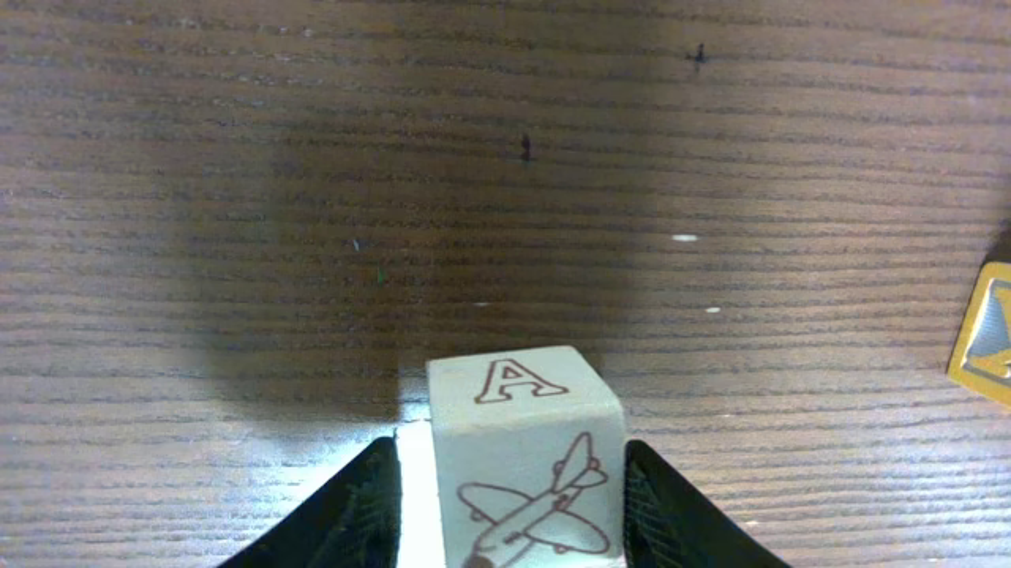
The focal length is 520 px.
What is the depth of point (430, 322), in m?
0.10
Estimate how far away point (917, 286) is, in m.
0.12
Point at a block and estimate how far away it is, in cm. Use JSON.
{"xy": [528, 417], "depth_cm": 7.9}
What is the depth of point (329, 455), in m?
0.11
